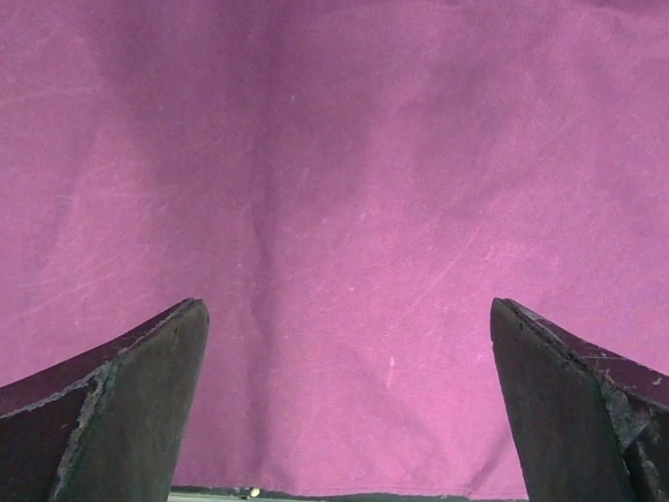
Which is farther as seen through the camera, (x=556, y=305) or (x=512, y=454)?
(x=512, y=454)

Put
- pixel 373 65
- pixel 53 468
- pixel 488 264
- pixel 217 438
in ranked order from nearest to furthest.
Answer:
pixel 53 468 → pixel 373 65 → pixel 488 264 → pixel 217 438

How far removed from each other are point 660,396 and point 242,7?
0.171m

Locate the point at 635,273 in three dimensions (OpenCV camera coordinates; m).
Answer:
(0.147, 0.011, 0.238)

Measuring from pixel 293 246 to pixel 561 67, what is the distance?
0.133m

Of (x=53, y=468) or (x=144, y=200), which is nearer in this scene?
(x=53, y=468)

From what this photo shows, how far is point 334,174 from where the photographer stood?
0.209 m

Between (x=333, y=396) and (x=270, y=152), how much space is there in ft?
0.455

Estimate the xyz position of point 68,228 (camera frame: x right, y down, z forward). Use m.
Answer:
(-0.115, -0.010, 0.217)

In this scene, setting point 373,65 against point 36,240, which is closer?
point 373,65

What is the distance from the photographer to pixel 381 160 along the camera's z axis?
0.207m

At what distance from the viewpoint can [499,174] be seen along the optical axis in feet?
0.695

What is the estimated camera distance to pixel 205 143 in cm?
20.1

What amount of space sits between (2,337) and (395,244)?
0.640 feet

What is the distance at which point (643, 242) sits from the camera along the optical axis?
9.07 inches

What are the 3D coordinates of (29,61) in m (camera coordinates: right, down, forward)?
(-0.113, -0.070, 0.184)

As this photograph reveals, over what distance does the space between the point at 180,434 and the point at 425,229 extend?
0.448ft

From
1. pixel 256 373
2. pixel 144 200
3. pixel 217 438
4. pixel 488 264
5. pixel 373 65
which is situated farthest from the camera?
pixel 217 438

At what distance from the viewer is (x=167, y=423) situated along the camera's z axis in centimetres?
11.9

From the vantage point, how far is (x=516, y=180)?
0.213 metres

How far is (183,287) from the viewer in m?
0.234

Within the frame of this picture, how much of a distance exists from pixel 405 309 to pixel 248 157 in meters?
0.105

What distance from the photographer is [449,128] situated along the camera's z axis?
0.201 meters
